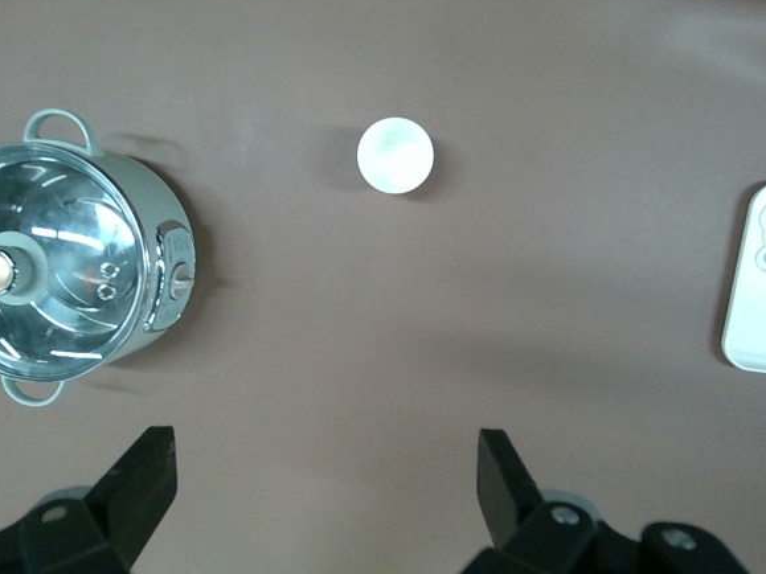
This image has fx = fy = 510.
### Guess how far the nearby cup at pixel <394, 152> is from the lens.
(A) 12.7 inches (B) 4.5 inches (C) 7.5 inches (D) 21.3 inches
(D) 21.3 inches

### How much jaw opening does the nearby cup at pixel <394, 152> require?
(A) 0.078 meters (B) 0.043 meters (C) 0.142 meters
(A) 0.078 meters

